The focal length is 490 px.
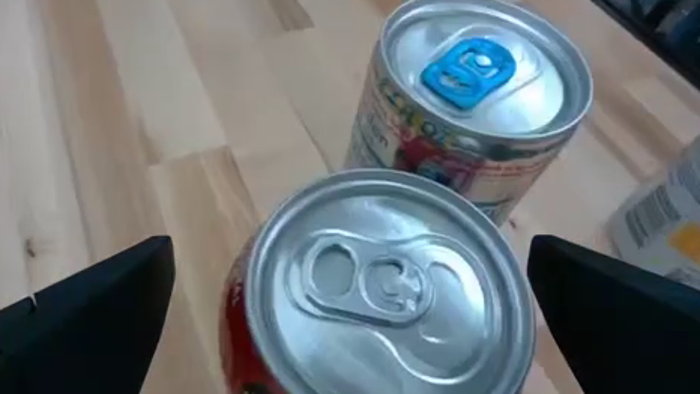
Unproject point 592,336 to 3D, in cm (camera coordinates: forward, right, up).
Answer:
(9.2, 4.3, -2.5)

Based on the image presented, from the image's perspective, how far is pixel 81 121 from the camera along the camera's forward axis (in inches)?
10.19

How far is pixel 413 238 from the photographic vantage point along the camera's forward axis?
0.105m

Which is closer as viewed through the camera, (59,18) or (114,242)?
(114,242)

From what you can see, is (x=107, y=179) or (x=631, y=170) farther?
(x=631, y=170)

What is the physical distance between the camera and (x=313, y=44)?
0.336 meters

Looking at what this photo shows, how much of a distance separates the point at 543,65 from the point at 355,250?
3.01 inches

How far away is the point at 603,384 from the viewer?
0.091 m

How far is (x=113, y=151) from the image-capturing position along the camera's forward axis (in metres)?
0.251

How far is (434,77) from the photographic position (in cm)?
12.2

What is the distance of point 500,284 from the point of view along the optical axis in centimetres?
10.4

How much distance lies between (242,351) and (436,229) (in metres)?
0.047

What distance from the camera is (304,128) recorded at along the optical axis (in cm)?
28.9

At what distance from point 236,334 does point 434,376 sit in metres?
0.038

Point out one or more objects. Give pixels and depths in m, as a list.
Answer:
- red can (385, 312): 0.094 m

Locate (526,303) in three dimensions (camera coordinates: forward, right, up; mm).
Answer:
(103, 35, -21)

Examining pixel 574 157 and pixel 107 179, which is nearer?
pixel 107 179

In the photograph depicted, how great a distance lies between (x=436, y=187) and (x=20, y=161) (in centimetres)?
22.6
